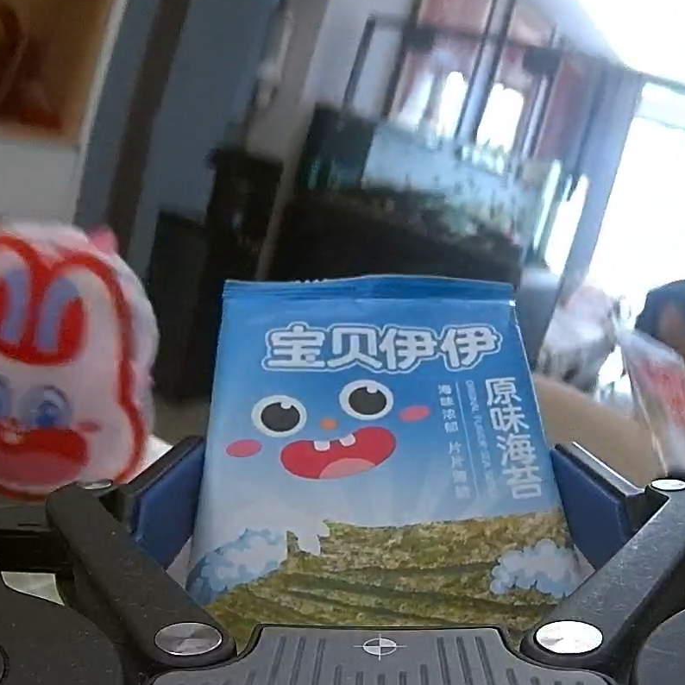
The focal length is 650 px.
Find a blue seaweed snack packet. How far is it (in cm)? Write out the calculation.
Pixel: (377, 474)
Edges: (205, 462), (546, 448)
Size in pixels = sqrt((546 - 205)^2 + (462 - 448)^2) = 341 px
True size: about 7.5 cm
Distance = focal length * true size / size in pixels = 650 * 7.5 / 341 = 14.3 cm
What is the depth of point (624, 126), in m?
4.264
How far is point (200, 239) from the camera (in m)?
2.317
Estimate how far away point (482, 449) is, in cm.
13.9
